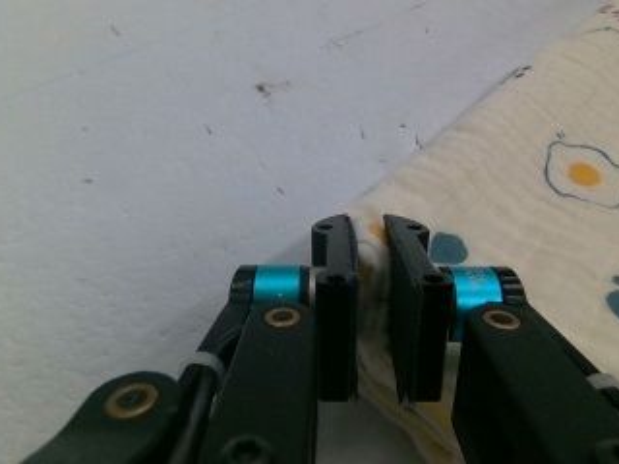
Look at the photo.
Between the point at x=538, y=437 and the point at x=51, y=95, the one that comes first in depth is the point at x=538, y=437.
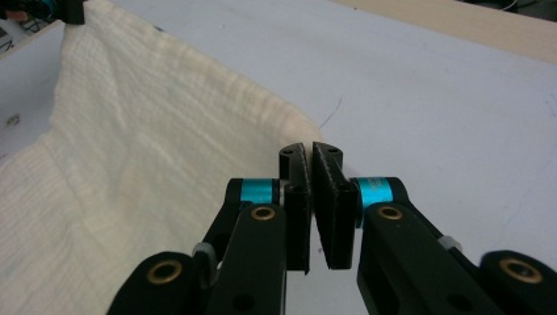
Between the point at x=326, y=210 and the cloth located at x=132, y=151, the one that comes first in depth is the point at x=326, y=210.
